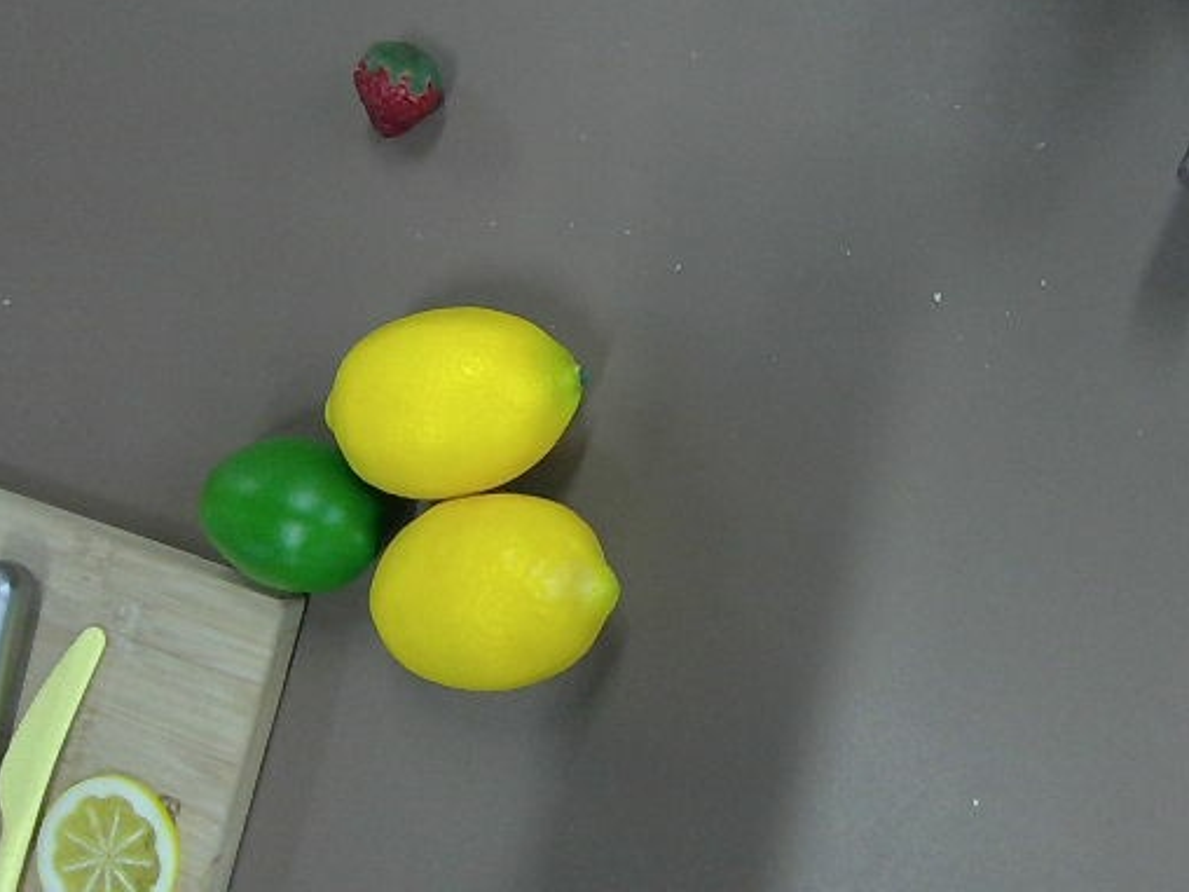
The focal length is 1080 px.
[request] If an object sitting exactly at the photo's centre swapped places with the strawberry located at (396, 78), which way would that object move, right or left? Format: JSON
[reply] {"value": "left"}
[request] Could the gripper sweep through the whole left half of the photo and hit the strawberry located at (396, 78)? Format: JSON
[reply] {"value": "yes"}
